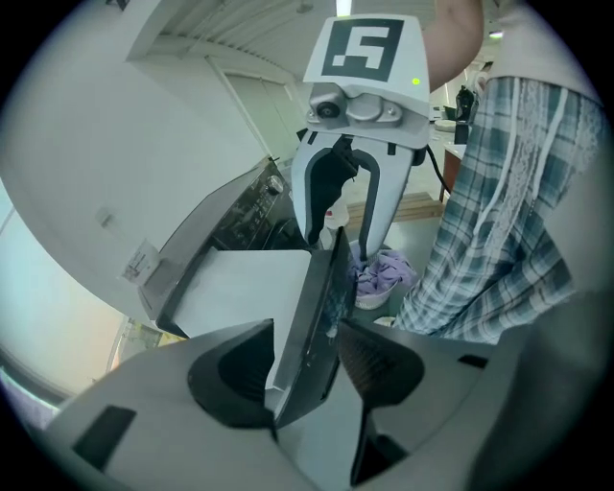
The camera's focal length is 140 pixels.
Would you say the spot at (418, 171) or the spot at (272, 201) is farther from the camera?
The spot at (418, 171)
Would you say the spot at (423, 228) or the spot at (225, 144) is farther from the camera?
The spot at (225, 144)
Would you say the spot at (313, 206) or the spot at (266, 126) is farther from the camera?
The spot at (266, 126)
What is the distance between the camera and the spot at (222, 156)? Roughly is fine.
4 feet
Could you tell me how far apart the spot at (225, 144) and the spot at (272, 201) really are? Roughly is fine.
5 feet
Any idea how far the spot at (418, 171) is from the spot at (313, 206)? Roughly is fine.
9 feet
